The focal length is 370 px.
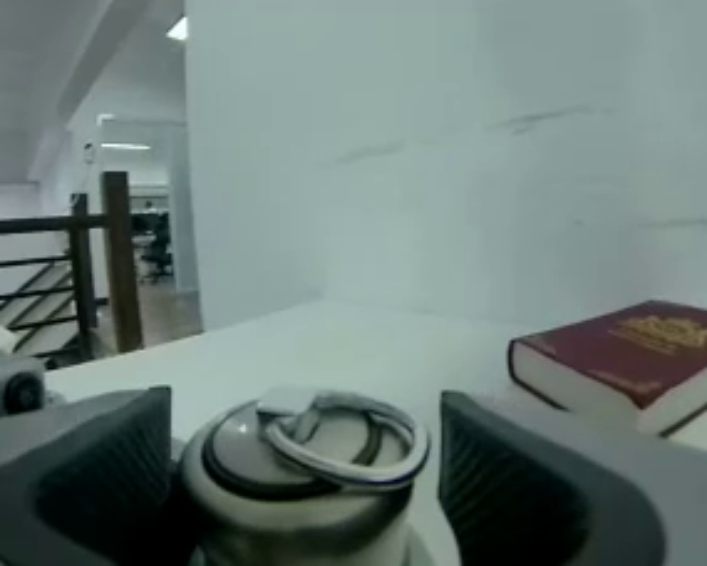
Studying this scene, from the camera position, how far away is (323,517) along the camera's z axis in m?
0.080

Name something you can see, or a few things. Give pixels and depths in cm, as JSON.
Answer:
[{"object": "steel lid", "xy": [301, 465], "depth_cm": 8.8}]

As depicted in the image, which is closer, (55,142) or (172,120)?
(55,142)

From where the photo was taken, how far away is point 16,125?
3228 millimetres

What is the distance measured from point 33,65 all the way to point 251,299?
16.180ft

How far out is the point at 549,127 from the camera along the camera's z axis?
457 millimetres

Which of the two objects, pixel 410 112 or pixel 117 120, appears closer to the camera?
pixel 410 112

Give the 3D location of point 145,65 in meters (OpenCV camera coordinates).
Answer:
(-2.558, -2.632, 3.665)

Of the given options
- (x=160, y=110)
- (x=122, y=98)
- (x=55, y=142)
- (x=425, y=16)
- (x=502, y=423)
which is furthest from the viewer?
(x=160, y=110)

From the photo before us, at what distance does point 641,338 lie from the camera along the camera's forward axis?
1.041ft

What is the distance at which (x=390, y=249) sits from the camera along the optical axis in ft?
2.169

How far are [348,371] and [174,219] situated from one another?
4.759 metres

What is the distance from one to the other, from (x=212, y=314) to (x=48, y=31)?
4.341 meters

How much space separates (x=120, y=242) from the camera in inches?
77.19

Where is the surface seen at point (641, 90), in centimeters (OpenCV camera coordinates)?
(36.6, -21.8, 37.3)

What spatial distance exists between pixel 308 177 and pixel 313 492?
0.732 metres

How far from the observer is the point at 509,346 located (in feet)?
1.233

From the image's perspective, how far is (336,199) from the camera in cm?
72.0
